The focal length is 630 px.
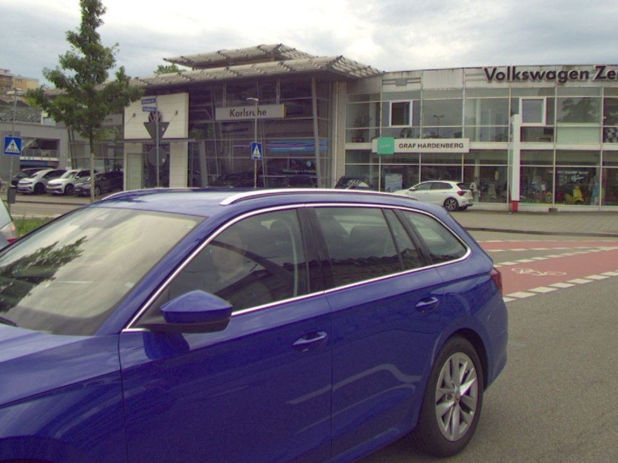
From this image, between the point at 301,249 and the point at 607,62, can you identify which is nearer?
the point at 301,249

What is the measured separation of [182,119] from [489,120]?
17582mm

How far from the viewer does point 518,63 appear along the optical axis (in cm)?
3396

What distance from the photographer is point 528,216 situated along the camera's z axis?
2973cm

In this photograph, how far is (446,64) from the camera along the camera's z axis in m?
34.6

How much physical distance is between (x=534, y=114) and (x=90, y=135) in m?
29.4

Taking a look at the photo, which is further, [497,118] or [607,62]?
[497,118]

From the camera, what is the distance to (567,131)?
34330 mm

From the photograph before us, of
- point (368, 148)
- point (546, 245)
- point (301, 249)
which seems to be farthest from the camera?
point (368, 148)

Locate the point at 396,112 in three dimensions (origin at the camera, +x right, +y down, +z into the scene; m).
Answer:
(5.43, -7.31, 40.96)

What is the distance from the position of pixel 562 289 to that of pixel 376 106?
1213 inches

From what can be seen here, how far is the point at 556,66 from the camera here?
33921 mm

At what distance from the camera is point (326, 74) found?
1375 inches

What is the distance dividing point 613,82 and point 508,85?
480 centimetres

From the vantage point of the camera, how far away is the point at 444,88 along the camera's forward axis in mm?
35647

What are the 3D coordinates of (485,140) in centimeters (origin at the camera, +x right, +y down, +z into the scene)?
(904, -467, 3463)

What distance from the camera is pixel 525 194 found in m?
35.7

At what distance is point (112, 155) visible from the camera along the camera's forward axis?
164 ft

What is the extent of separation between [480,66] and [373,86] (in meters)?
5.58

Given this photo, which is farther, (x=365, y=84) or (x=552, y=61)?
(x=365, y=84)

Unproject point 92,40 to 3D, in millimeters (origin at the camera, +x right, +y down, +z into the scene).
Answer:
(-5731, -4867, 15718)

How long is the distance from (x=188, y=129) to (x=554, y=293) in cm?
3515

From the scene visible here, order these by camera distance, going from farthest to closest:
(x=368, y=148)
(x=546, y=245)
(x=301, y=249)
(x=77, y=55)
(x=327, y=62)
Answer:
(x=368, y=148), (x=327, y=62), (x=546, y=245), (x=77, y=55), (x=301, y=249)
